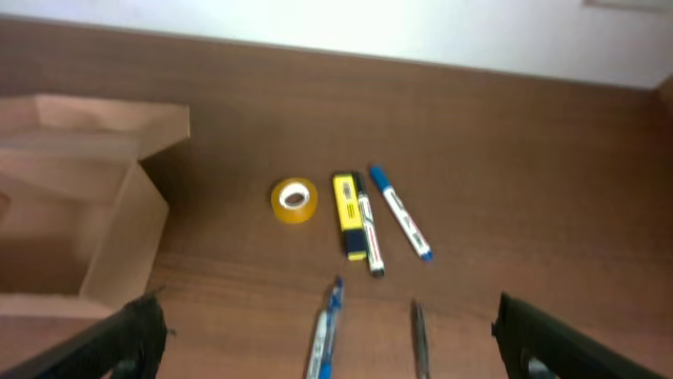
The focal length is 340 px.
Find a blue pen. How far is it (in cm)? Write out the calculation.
Pixel: (419, 243)
Edges: (371, 167), (429, 260)
Size in pixels = √((429 - 371)² + (260 - 167)²) = 110 px
Actual size ≈ 14.0 cm
Depth = focal length · actual size / size in pixels = 340 · 14.0 / 110 = 43.3 cm
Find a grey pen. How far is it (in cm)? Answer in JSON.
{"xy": [416, 312], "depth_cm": 37.7}
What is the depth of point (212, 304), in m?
0.365
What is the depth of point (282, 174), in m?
0.459
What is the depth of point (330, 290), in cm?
38.3
